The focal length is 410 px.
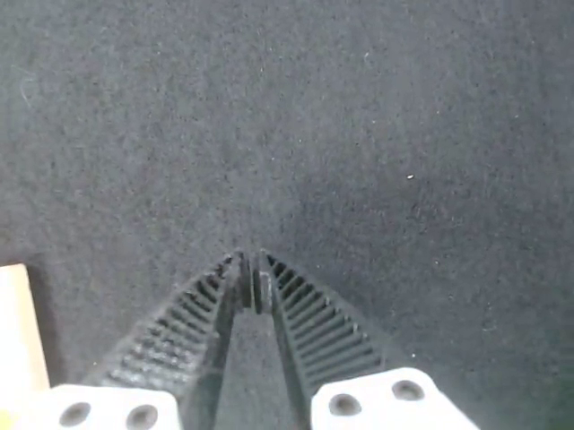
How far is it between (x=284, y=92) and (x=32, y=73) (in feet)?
0.313

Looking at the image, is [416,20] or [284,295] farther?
[416,20]

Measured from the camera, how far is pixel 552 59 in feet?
0.460

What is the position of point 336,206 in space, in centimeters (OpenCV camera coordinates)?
(2.0, -0.1, 14.5)

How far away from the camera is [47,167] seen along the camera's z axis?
6.04 inches

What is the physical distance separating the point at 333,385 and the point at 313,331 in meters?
0.017

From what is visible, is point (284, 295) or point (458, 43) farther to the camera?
point (458, 43)

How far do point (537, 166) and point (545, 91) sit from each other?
2.6 centimetres

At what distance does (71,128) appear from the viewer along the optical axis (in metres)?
0.153

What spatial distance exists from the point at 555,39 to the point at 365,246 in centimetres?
9.7

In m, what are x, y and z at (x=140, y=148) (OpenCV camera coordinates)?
(-0.052, -0.022, 0.151)

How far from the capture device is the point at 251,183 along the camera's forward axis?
0.148m

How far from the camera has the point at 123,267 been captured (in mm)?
151

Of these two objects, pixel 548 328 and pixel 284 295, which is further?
pixel 548 328

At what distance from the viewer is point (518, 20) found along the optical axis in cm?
14.1

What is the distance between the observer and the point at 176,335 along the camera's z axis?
91 millimetres

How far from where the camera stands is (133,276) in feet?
0.496

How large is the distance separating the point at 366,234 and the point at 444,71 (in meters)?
0.063

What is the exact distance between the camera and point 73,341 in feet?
0.501

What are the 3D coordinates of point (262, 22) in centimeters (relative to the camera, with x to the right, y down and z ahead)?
(-0.7, -6.7, 14.8)

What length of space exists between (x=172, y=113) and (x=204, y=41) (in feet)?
0.094
